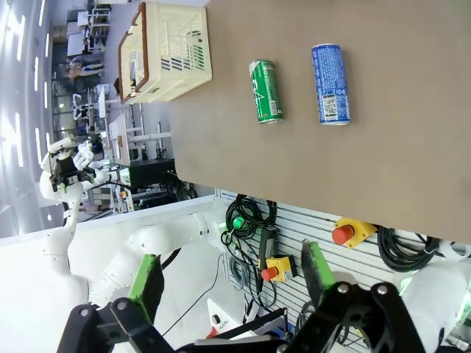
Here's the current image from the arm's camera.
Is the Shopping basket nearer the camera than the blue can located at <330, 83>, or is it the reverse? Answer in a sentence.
That would be the blue can.
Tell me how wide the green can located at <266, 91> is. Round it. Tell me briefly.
Looks like 5 centimeters.
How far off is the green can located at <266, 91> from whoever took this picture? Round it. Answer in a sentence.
That's 52 centimeters.
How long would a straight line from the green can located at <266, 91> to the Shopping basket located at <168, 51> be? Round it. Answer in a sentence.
I get 34 centimeters.
